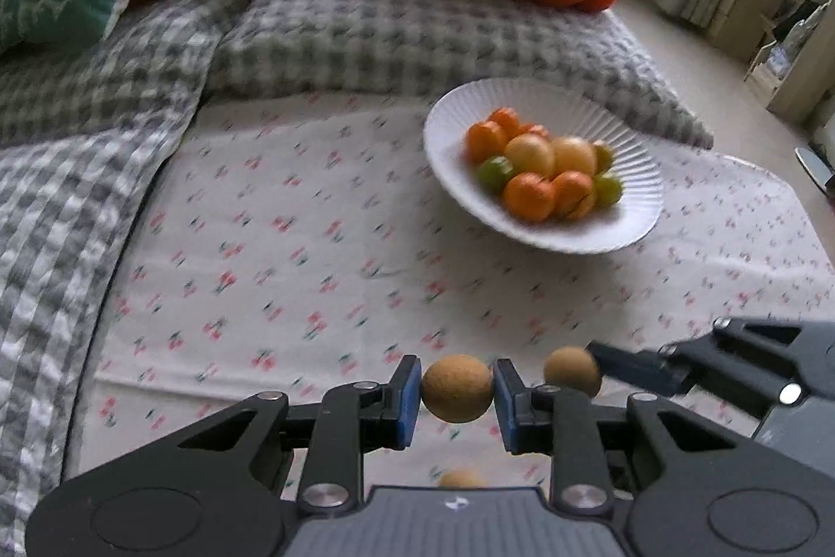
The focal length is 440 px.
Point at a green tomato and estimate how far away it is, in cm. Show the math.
Location: (496, 171)
Edge pixels: (482, 186), (508, 160)
Size in the image = √((508 − 482)² + (186 − 160)²) = 37 px
Real size ≈ 2.9 cm
Depth = focal length × real size / size in the image = 440 × 2.9 / 37 = 34.5 cm
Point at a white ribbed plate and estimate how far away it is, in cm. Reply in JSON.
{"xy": [552, 107], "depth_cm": 41.4}
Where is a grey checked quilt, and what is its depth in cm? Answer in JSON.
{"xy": [329, 25], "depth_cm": 38.1}
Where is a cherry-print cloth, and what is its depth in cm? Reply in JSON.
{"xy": [300, 250], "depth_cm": 31.1}
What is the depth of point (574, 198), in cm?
32.5
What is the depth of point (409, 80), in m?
0.42
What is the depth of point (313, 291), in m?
0.29
